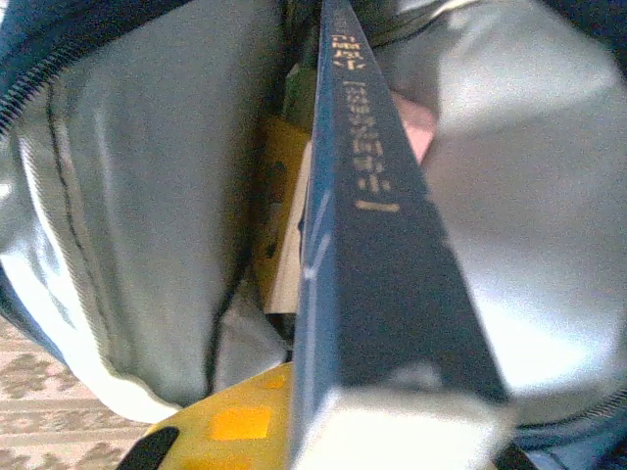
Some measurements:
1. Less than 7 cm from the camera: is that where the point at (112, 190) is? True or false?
False.
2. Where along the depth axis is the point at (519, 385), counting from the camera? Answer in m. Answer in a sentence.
The point at (519, 385) is at a depth of 0.211 m.
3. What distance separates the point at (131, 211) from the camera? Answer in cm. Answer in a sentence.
The z-distance from the camera to the point at (131, 211) is 17.6 cm.
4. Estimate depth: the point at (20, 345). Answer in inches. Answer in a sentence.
Looking through the camera, the point at (20, 345) is about 24.1 in away.
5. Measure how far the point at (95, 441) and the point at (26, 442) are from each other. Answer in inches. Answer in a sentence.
The vector from the point at (95, 441) to the point at (26, 442) has a length of 3.8 in.
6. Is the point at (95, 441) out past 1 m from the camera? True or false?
False.
